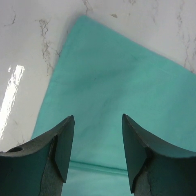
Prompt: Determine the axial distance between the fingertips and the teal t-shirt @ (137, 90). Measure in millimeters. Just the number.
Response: 126

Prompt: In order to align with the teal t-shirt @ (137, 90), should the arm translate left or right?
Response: right

